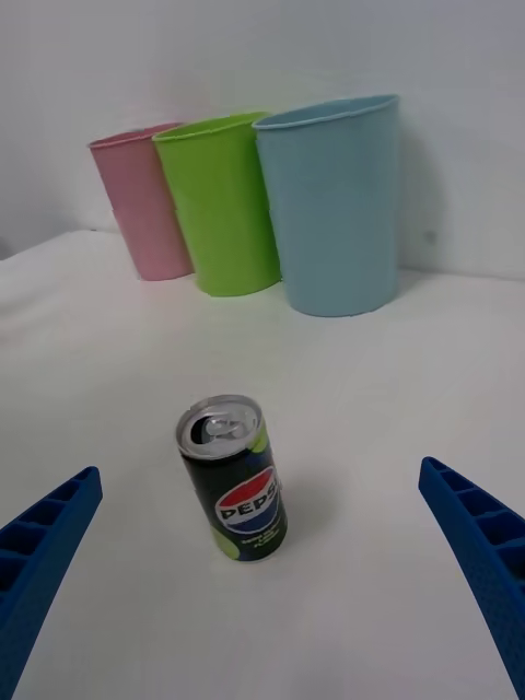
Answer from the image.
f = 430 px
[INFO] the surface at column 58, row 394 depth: 49.0 cm
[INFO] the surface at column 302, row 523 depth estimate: 29.8 cm
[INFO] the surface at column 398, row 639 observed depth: 22.9 cm
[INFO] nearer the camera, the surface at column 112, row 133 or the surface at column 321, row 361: The surface at column 321, row 361
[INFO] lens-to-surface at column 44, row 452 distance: 40.9 cm
